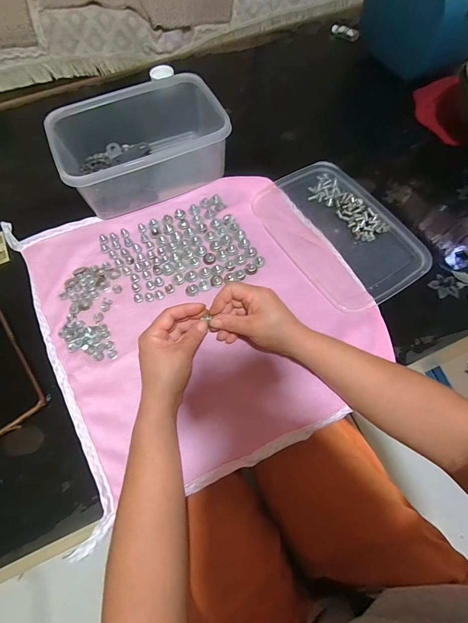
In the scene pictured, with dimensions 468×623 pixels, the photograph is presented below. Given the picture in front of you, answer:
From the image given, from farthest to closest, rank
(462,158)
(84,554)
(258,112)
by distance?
(258,112), (462,158), (84,554)

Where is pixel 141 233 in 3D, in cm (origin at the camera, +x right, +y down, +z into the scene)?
(-13.7, -11.6, 47.1)

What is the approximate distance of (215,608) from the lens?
13.06 inches

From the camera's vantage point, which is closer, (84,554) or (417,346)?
(84,554)

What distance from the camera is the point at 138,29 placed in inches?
36.10

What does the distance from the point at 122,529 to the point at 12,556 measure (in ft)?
0.437

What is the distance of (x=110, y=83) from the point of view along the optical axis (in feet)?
2.084

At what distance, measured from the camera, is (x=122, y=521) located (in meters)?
0.289

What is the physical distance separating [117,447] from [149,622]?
0.510 ft

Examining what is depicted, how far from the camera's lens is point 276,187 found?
0.495 meters

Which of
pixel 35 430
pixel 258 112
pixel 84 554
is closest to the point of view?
pixel 84 554

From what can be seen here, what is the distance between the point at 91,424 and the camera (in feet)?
1.197

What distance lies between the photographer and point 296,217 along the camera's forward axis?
0.478 m

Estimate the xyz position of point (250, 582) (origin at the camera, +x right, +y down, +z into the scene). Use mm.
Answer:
(19, 301, 351)

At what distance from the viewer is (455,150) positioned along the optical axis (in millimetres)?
530

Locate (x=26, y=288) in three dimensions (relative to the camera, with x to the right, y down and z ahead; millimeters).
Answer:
(-287, -32, 438)

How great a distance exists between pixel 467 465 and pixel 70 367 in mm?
444

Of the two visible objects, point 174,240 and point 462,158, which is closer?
point 174,240

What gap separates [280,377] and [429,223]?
1.616ft

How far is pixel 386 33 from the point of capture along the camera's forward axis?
573mm

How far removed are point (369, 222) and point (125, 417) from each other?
1.380ft

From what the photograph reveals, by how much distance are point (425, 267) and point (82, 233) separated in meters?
0.500

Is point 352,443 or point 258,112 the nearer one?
point 352,443
